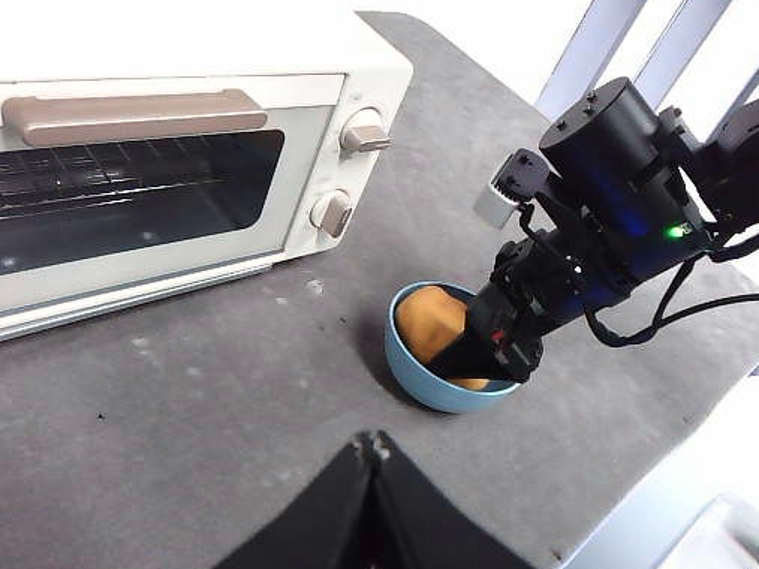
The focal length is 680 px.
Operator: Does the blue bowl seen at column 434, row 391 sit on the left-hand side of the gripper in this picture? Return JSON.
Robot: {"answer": false}
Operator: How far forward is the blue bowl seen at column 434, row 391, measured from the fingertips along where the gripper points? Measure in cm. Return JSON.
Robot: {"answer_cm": 34.5}
